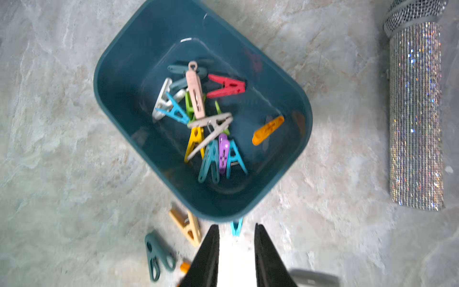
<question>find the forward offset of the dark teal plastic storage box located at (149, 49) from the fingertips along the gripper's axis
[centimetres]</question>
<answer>Roughly 21.0 centimetres ahead of the tips.</answer>
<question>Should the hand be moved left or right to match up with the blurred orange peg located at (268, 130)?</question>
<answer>Right, judging by the image.</answer>
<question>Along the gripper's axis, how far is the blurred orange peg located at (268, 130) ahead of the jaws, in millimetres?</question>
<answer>It's 133 millimetres.</answer>
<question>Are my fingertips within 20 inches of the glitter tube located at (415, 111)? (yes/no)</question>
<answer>yes</answer>
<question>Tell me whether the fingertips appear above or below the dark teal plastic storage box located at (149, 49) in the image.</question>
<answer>In the image, the fingertips are below the dark teal plastic storage box located at (149, 49).</answer>
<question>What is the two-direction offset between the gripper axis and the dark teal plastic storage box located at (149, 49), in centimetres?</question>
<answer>Move the gripper 12.6 centimetres left and 9.6 centimetres up.</answer>
